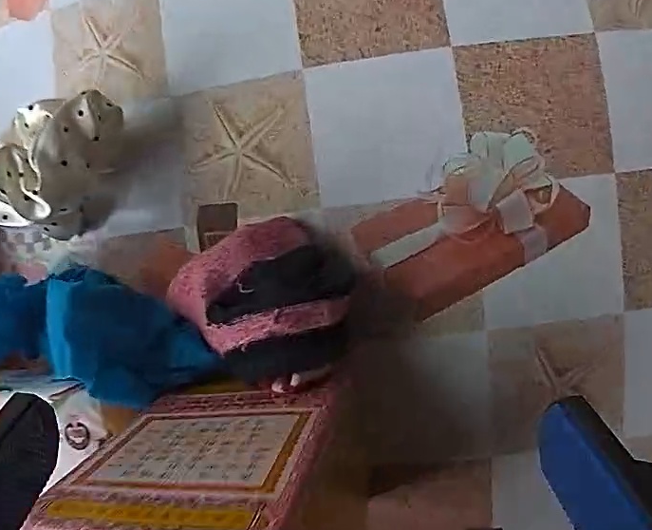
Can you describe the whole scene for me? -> Several soft items, including a bunched blue cloth, a pink and black striped piece and a pale dotted scrunchie, lie near a decorated box. The surface beneath has a checkered pattern with starfish and a printed gift with a pale ribbon bow. Two gripper fingers, one of them showing blue, reach in from the lower corners.
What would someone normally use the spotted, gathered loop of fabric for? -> It looks like a scrunchie, which is normally used to tie back hair.
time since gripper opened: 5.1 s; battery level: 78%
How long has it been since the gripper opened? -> 5.1 seconds
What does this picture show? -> A gripper's view of a striped pink and black cloth item, a blue cloth, a dotted scrunchie and a decorated box on a patterned surface.
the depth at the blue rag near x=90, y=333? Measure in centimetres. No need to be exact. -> 22
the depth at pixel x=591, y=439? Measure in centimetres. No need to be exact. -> 9
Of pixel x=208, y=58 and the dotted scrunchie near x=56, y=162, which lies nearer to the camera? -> dotted scrunchie near x=56, y=162
